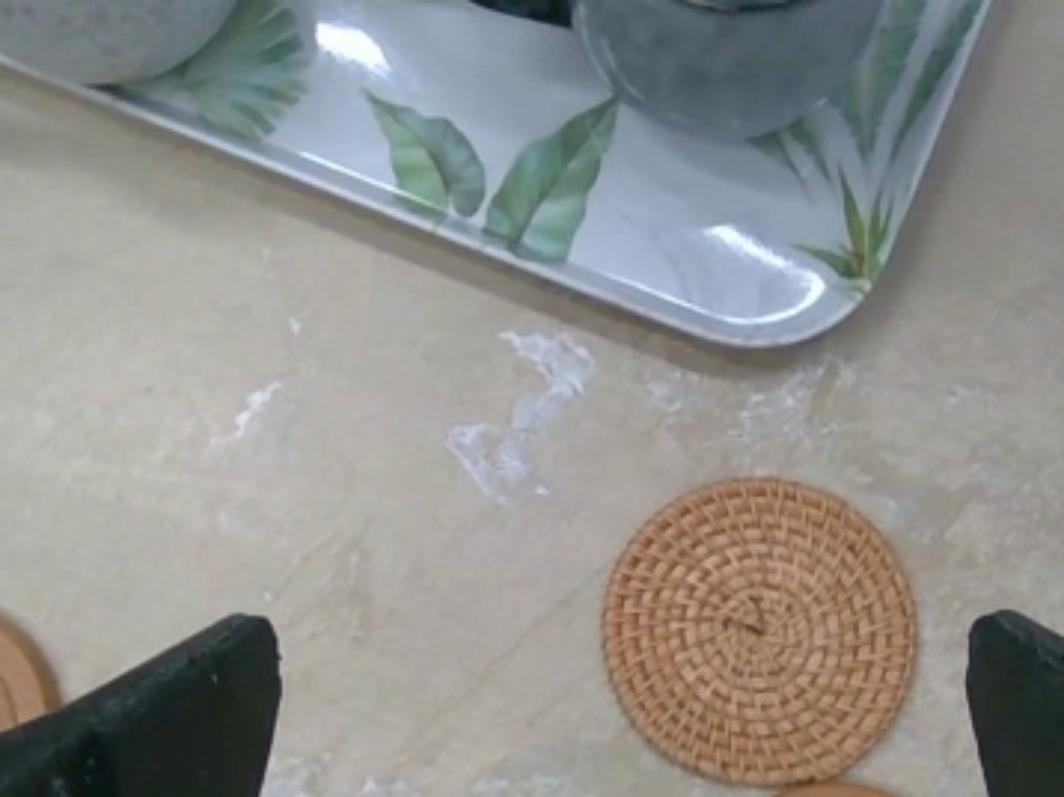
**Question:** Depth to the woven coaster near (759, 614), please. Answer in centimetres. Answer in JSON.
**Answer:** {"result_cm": 37.4}

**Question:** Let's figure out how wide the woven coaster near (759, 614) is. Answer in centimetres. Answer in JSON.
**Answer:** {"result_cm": 10.0}

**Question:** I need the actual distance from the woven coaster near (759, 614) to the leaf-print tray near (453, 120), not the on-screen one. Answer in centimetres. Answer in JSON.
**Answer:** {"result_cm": 19.4}

